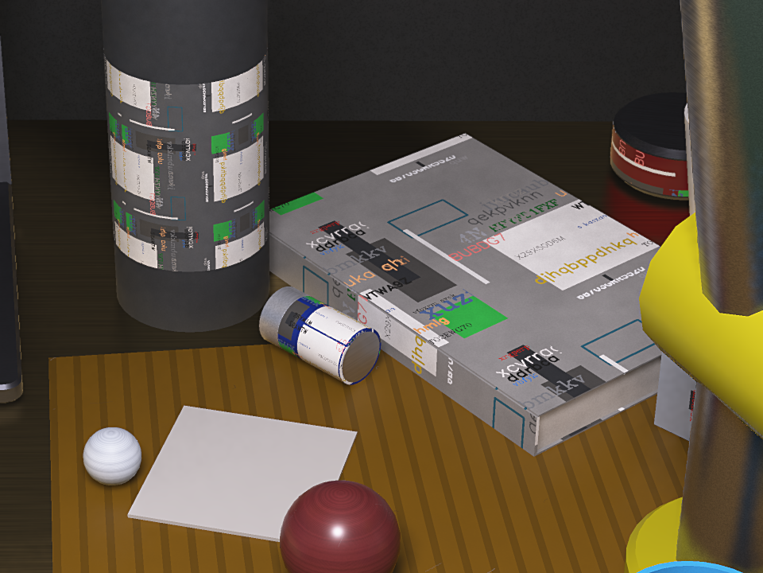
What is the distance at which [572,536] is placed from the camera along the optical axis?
1068 mm

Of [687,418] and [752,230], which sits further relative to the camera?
[687,418]

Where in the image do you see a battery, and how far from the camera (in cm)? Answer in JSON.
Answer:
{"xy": [319, 335], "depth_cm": 116.2}

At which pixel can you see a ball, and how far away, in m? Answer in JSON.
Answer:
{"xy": [112, 456], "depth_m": 1.076}

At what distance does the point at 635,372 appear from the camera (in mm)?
1152

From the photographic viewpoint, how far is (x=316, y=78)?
158.1cm

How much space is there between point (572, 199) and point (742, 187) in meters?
0.44

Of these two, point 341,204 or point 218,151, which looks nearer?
point 218,151

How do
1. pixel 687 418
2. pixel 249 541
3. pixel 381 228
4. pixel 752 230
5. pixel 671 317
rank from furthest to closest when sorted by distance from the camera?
pixel 381 228 → pixel 687 418 → pixel 249 541 → pixel 671 317 → pixel 752 230

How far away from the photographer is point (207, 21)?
3.648 ft

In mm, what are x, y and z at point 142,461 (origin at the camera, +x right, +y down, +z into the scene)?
(-122, 90, 1111)

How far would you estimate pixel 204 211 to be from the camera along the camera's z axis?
1.17m

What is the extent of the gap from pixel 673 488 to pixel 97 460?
0.955ft

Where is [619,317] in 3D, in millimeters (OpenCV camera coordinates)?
(130, 17, 1186)

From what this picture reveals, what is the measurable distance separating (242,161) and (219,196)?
0.89 inches

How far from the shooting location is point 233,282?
120.4cm

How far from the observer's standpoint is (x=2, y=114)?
131.7cm

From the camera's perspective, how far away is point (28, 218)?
131.2 cm

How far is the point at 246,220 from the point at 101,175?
0.651ft
